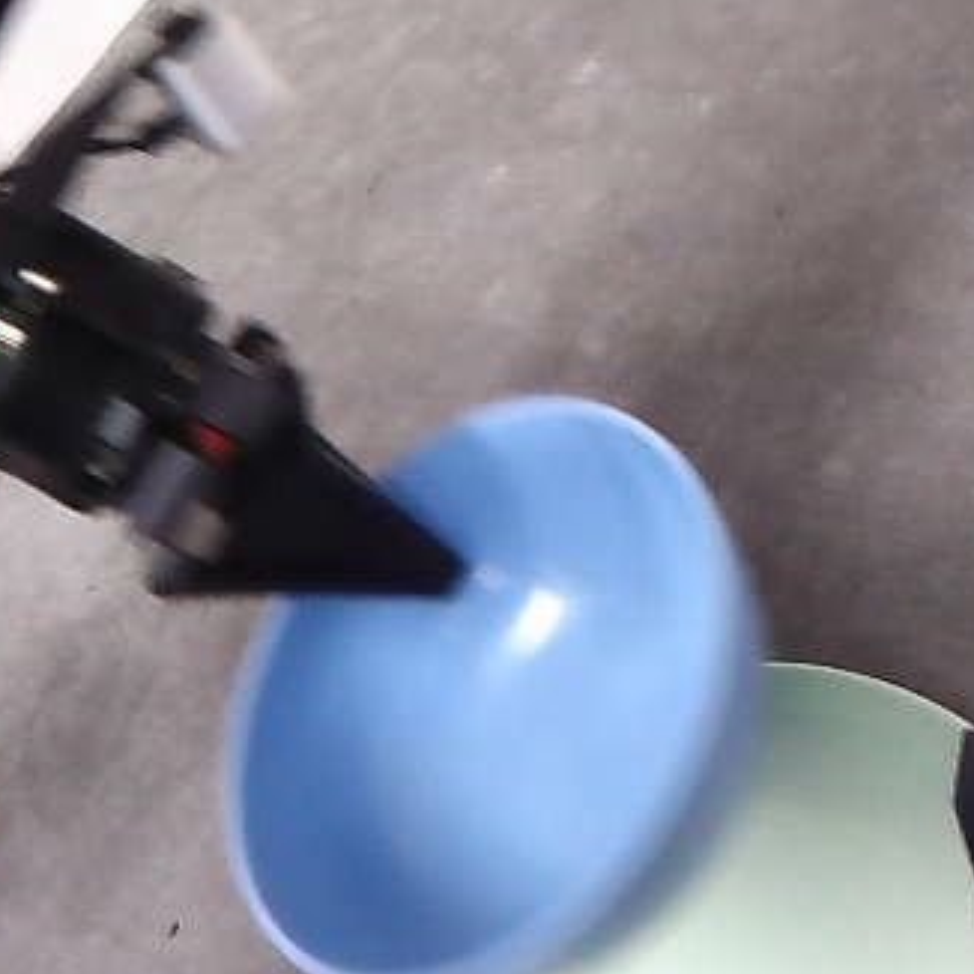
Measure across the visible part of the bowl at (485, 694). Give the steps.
Actual size ~ 13.9 cm
Edges: (293, 960), (691, 471)
Apparent size = sqrt((691 - 293)**2 + (960 - 471)**2) = 630 px
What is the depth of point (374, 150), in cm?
70.5
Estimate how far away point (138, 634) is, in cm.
56.6
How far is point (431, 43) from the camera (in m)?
0.74
